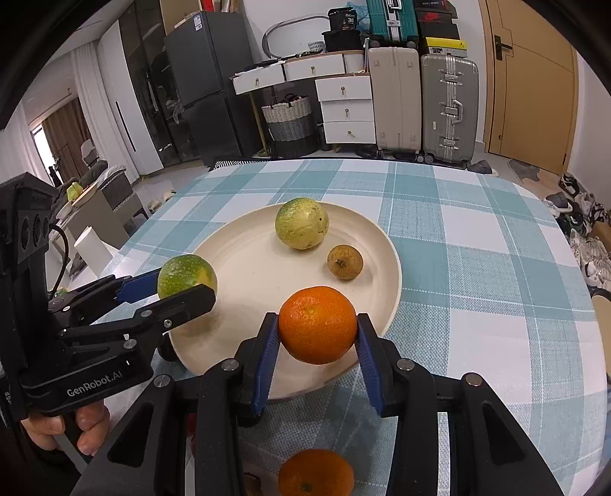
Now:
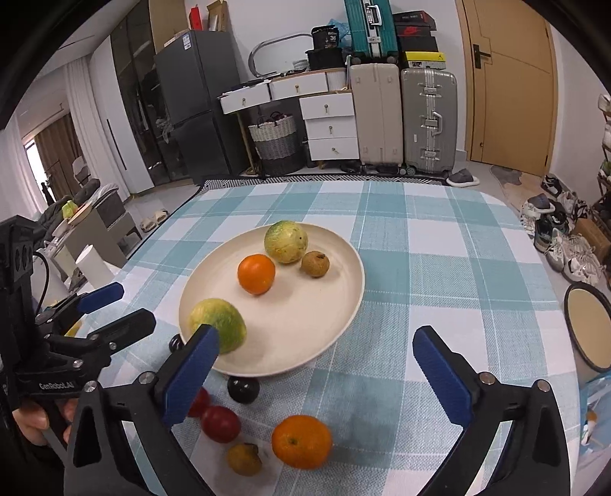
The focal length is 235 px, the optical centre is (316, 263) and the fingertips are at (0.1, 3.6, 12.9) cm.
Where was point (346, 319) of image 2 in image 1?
[382, 325]
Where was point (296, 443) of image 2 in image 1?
[310, 489]
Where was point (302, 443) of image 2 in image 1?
[317, 490]
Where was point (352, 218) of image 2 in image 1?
[378, 200]
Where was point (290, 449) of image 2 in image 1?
[303, 495]
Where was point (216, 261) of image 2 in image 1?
[219, 244]
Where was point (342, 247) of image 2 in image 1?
[371, 233]
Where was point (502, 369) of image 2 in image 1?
[544, 388]
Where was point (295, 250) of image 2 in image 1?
[313, 234]
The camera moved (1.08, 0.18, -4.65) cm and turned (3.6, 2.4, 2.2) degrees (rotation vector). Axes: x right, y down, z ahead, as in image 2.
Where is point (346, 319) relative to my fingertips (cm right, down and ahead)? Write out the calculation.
Same point in image 1: (382, 325)
Lens distortion: small
With the camera's turn undone = (382, 325) rotated by (-3.6, -2.4, -2.2) degrees = (375, 338)
Shift in x = 375 - 346 = 29 px
Pixels from centre = 375 - 316 = 59 px
Depth = (focal length * move right - pixels from centre * move ahead) / shift = (235 * 1.08 - 59 * (-4.65)) / 29 = (253.8 - (-274.35)) / 29 = 528.15 / 29 = 18.2 cm
Right of the camera = (x - centre x) * depth / focal length = (346 - 316) * 18.2 / 235 = 2.3 cm
Down from the camera = (y - centre y) * depth / focal length = (319 - 263) * 18.2 / 235 = 4.3 cm
From the fingertips = (right, down, depth) - fingertips = (2.3, 4.3, 18.2) - (0.1, 3.6, 12.9) = (2.2, 0.7, 5.3) cm
Between the fingers? no
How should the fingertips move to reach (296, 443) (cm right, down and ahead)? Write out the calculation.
Same point in image 1: (310, 489)
Lens distortion: too large to triangulate
Estimated depth ~ 11.2 cm
Right of the camera ~ -1.2 cm
Down from the camera ~ 11.0 cm
From the fingertips = (right, down, depth) - fingertips = (-1.2, 11.0, 11.2) - (0.1, 3.6, 12.9) = (-1.3, 7.4, -1.7) cm
Between the fingers? no
